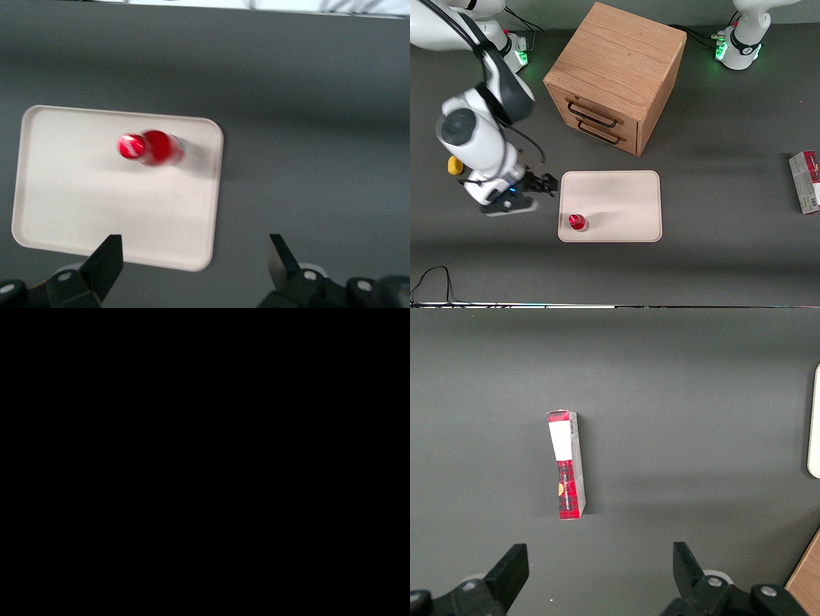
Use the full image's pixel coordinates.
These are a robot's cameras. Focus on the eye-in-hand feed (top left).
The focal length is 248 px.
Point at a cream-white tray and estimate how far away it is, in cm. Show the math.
Pixel: (96, 199)
Edges: (16, 176), (218, 197)
Apparent span = √((218 - 16)² + (197 - 176)²) = 203 px
Real span ≈ 38.4 cm
Distance = focal length × real span / apparent span = 248 × 38.4 / 203 = 46.9 cm
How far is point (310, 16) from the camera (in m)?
0.438
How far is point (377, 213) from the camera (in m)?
0.422
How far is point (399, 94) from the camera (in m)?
0.424
